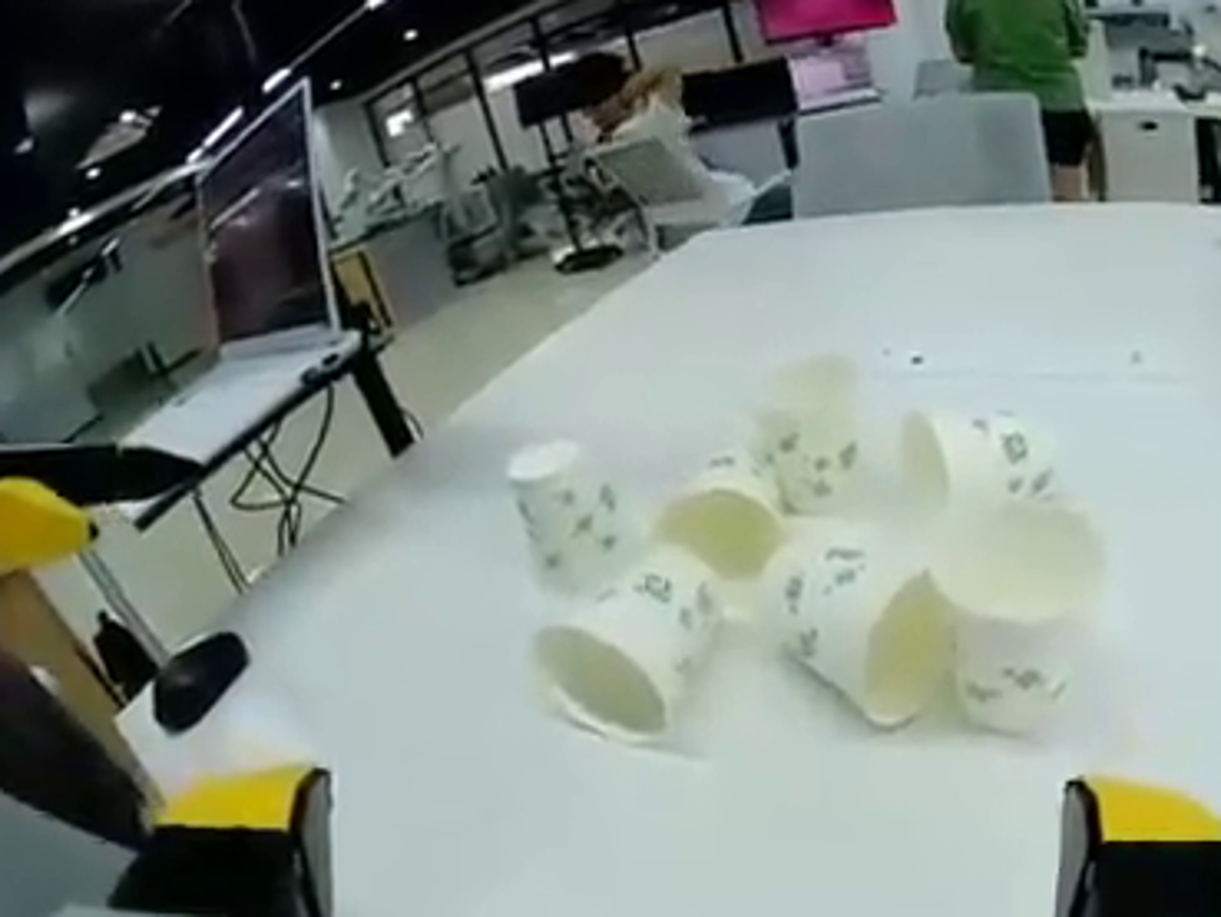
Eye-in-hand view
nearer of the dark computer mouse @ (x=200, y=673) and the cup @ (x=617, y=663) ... cup
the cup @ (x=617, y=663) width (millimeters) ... 62
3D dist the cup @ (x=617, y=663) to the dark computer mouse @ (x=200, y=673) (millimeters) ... 372
